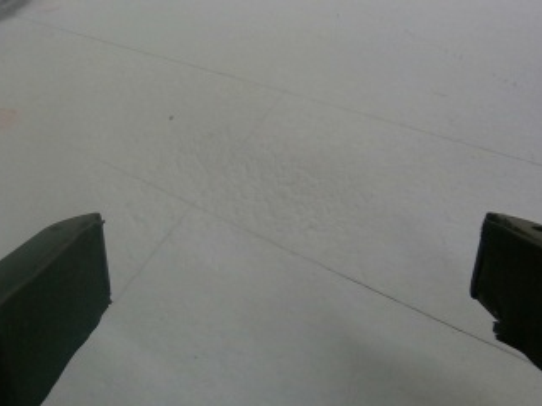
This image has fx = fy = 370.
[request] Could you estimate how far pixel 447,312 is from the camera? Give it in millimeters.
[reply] Around 144 millimeters
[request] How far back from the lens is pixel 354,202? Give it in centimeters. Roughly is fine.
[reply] Around 18 centimeters
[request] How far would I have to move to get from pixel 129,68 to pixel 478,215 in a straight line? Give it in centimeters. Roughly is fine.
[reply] Around 23 centimeters
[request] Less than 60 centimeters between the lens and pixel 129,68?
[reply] Yes
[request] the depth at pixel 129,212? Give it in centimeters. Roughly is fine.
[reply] Around 18 centimeters
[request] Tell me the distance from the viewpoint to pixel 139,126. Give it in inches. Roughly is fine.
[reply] Around 9 inches
